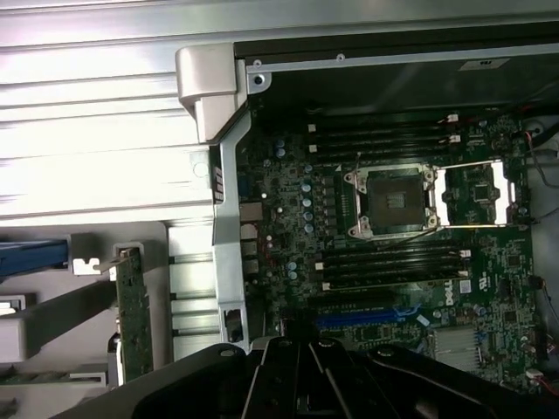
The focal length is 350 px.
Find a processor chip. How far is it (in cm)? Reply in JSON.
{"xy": [396, 198], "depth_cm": 35.3}
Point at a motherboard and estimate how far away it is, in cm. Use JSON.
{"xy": [385, 223], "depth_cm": 35.3}
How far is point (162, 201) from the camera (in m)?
0.37
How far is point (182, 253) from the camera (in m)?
0.37
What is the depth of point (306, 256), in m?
0.35
